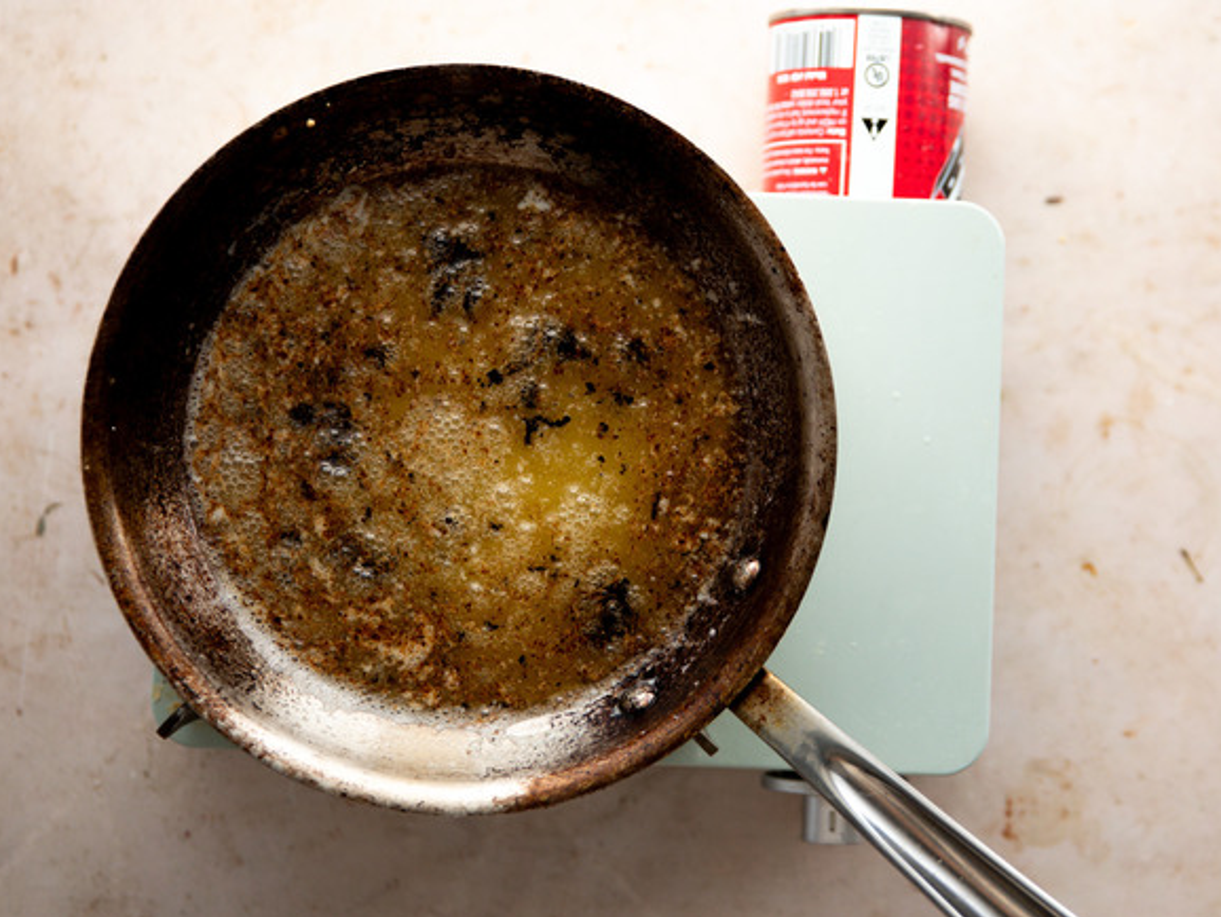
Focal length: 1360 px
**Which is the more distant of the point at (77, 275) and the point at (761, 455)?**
The point at (77, 275) is the more distant one.

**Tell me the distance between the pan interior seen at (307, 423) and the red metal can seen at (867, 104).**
Straight line: 9.5 in.

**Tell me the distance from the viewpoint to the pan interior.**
About 19.1 in from the camera.

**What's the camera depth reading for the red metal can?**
It's 20.2 in away.

